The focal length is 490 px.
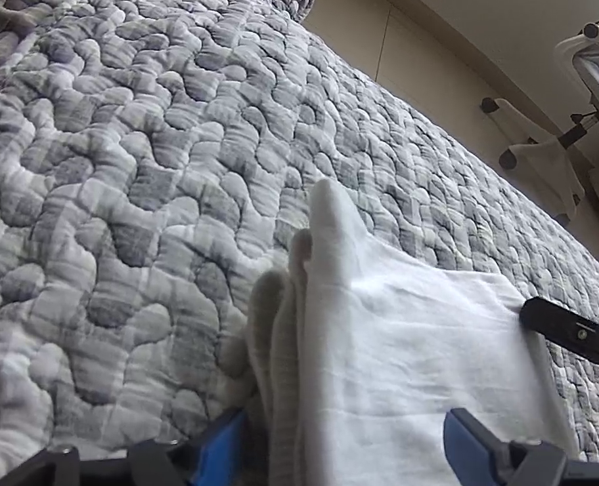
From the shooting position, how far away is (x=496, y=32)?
1904mm

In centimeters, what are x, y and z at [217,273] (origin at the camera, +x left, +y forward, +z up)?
(3.1, 18.4, -1.1)

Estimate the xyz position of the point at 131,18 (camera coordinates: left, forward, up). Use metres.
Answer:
(0.094, 0.241, 0.126)

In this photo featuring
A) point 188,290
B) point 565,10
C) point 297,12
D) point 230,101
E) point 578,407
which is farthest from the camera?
point 565,10

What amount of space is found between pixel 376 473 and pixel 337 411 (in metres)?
0.025

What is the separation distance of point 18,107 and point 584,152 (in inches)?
101.41

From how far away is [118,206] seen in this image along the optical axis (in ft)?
0.578

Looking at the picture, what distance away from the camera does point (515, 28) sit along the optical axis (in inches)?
73.39

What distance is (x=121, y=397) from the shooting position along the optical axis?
0.138m

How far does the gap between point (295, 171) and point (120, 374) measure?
0.142 m

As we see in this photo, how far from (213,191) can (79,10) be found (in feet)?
0.441

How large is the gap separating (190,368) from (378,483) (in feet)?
0.236

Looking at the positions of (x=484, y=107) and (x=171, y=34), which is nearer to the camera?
(x=171, y=34)

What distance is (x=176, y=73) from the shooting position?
0.775ft

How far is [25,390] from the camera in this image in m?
0.124

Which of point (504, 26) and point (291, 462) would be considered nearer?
point (291, 462)

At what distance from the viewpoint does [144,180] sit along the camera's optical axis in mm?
189

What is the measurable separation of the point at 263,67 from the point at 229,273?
13.9 centimetres

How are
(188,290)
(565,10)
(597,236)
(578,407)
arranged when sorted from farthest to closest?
(597,236) → (565,10) → (578,407) → (188,290)

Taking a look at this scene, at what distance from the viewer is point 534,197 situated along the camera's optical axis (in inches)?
64.17

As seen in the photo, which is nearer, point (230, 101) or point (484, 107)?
point (230, 101)

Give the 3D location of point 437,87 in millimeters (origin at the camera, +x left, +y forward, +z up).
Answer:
(-476, 1645, 565)

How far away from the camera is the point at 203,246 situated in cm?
18.5
